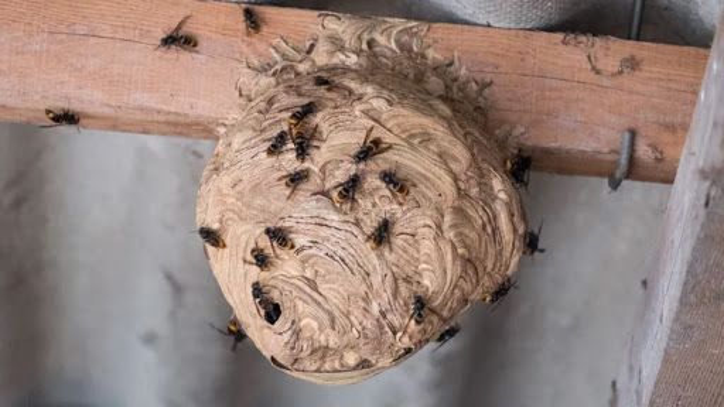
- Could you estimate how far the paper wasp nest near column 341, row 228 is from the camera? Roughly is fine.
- ~77 cm.
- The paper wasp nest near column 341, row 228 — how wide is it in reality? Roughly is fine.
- ~21 cm.
